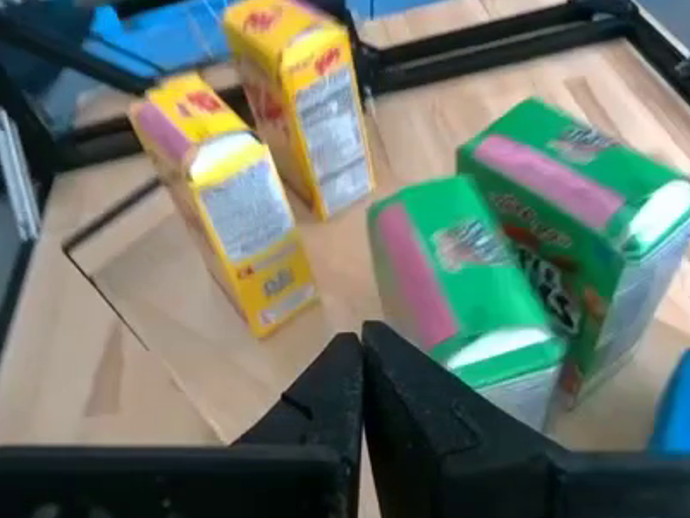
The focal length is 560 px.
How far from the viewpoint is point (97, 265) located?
37.1 cm

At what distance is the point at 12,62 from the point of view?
0.61m

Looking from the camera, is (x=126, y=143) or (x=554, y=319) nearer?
(x=554, y=319)

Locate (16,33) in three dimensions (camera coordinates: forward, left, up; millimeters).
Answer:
(564, 352, 241)

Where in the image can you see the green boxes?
[529,265]

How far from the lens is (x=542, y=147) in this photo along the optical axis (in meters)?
0.20

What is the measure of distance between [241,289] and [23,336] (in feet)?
1.25

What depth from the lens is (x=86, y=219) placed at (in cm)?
64.0

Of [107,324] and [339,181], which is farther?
[107,324]

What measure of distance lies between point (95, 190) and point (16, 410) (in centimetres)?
28.9

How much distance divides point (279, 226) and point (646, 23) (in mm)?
607

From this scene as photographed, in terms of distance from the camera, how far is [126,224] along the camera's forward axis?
373 mm

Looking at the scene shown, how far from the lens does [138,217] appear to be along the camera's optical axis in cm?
37.8

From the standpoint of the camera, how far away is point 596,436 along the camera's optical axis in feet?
0.86

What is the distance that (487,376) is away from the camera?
15.6 cm

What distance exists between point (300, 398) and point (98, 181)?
0.69 m

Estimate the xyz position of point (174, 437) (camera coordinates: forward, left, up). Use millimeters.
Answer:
(449, 140, -147)
